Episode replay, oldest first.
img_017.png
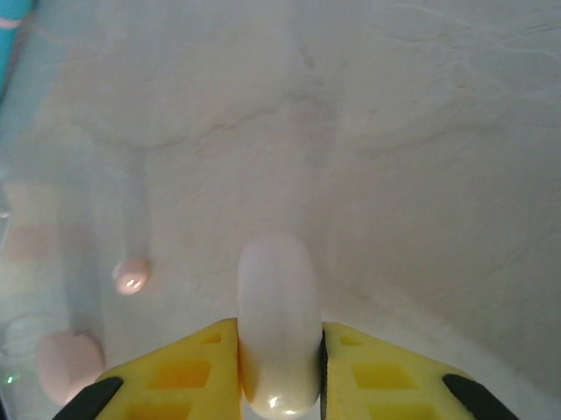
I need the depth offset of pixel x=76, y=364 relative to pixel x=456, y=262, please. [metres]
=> 0.12 m.
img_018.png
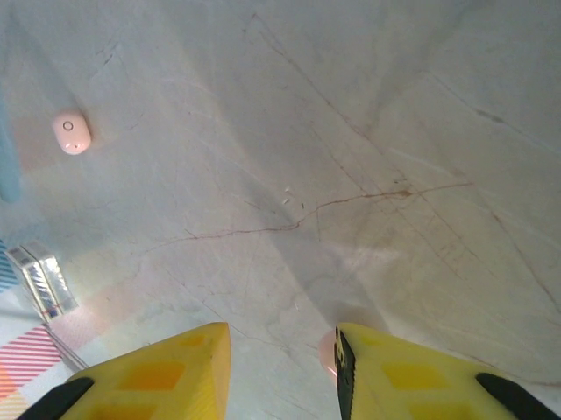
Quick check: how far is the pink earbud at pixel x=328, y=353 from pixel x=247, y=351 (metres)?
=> 0.06 m.
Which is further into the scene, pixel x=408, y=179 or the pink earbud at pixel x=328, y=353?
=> The pink earbud at pixel x=328, y=353.
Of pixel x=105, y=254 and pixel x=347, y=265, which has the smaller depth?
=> Pixel x=347, y=265.
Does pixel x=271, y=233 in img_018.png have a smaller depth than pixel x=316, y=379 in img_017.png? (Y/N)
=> N.
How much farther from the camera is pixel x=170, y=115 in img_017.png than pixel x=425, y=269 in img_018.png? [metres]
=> 0.10 m.
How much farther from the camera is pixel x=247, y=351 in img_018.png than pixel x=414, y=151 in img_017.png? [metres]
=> 0.06 m.
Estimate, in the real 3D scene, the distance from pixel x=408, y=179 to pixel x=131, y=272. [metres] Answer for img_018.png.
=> 0.19 m.
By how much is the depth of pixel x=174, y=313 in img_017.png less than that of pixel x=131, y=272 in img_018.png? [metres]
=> 0.03 m.
